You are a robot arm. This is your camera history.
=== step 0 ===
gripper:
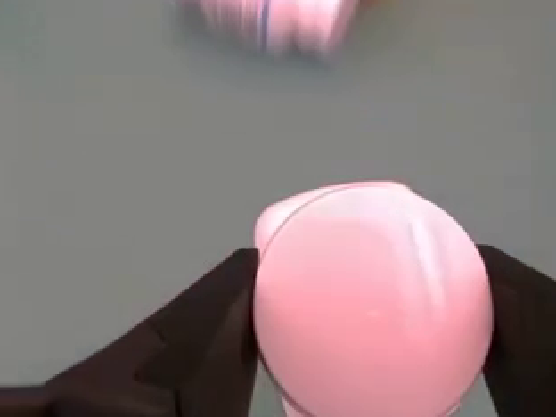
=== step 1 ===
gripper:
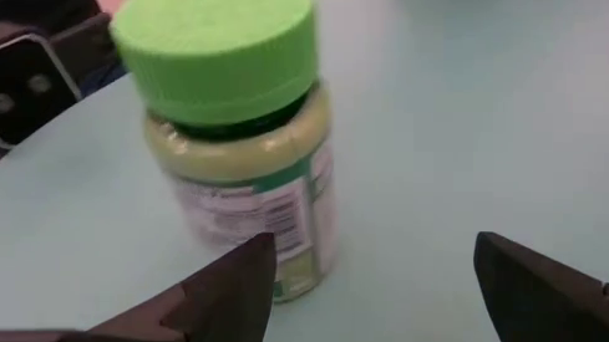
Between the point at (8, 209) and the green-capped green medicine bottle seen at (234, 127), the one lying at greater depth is the point at (8, 209).
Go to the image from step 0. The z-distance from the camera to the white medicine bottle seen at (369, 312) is 3.5 in.
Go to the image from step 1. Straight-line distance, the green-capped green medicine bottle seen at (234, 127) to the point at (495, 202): 4.7 in.
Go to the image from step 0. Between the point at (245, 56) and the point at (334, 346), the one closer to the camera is the point at (334, 346).
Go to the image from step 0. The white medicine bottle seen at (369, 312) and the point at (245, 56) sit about 8.0 in from each other.
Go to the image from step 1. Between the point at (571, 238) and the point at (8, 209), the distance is 9.2 in.
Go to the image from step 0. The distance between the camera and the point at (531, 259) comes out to 9.2 in.
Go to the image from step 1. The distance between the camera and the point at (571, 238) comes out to 5.7 in.
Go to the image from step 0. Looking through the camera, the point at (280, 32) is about 10.1 in away.
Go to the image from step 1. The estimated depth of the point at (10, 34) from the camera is 7.4 in.
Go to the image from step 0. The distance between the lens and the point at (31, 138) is 10.2 in.
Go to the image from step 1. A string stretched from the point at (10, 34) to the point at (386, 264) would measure 7.5 in.
